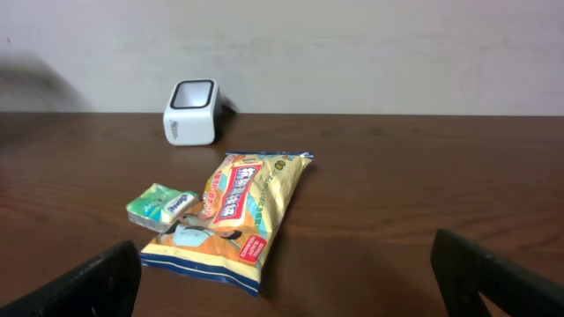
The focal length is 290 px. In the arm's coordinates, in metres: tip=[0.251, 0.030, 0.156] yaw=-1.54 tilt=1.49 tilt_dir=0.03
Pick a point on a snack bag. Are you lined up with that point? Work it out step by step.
Snack bag: pixel (214, 246)
Going straight down, the gripper lands: below the image
Error right in the image: about -0.062 m
Error up in the image: about 0.117 m
Image right, in the arm's axes = (cos(yaw), sin(yaw)) = (cos(-1.54), sin(-1.54)) = (0.031, -1.000)
Image up, in the arm's axes = (-sin(yaw), cos(yaw)) = (1.000, 0.031)
Move = error right * image right + error up * image up = -0.062 * (0.031, -1.000) + 0.117 * (1.000, 0.031) = (0.115, 0.066) m
Target = tip + move = (0.251, 0.030) + (0.115, 0.066) = (0.366, 0.096) m
Distance to move = sqrt(0.115^2 + 0.066^2) = 0.133 m
Lined up (within 0.02 m)? 0.133 >= 0.02, so no
